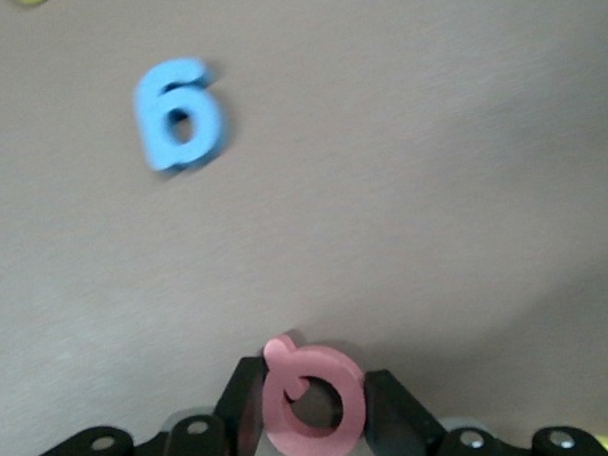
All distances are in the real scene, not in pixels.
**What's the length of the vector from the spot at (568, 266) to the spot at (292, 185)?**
About 3.4in

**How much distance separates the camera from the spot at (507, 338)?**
About 5.9in

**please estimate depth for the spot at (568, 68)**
About 5.8in

